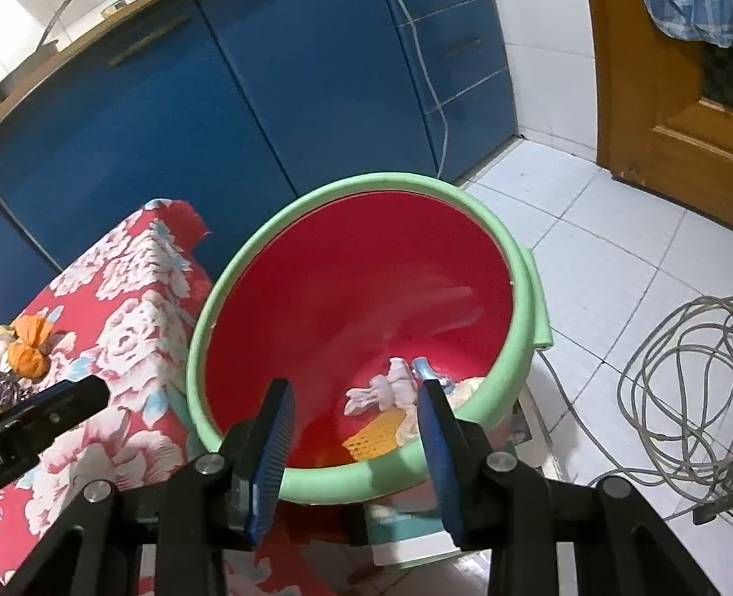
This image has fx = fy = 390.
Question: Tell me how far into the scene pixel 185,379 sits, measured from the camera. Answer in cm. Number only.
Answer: 26.4

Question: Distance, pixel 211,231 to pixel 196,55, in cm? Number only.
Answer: 34.1

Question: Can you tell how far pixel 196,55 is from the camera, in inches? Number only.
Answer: 20.7

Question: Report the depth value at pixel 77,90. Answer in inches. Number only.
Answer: 16.9

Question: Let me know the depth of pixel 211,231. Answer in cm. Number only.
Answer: 71.9

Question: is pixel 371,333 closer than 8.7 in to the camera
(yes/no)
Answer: No

